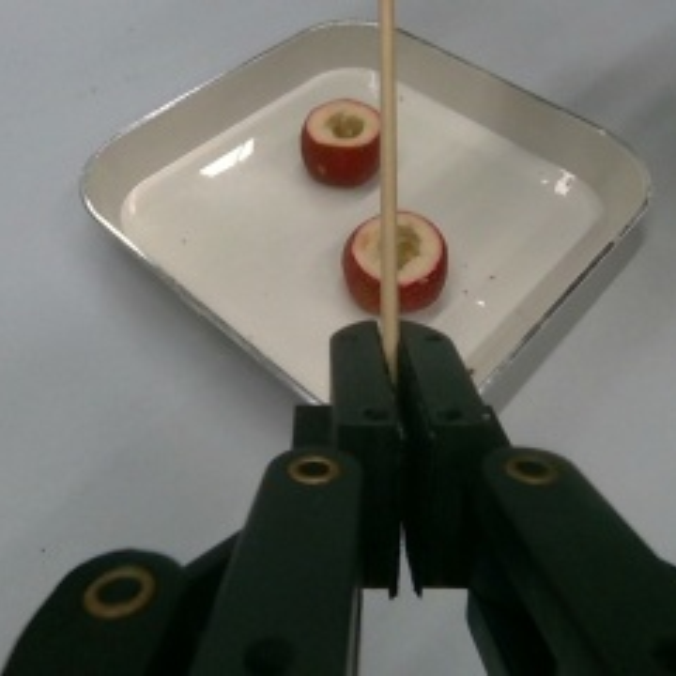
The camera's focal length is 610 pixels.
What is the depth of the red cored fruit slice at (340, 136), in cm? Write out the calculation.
Physical size ≈ 3.1 cm
Edge pixels: (340, 99), (340, 184)
Size in pixels = 184 − 99 = 85 px
Depth = focal length × physical size / size in pixels = 610 × 3.1 / 85 = 22.2 cm
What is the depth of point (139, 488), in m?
0.159
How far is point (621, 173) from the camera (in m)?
0.212
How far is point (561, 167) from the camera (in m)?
0.228
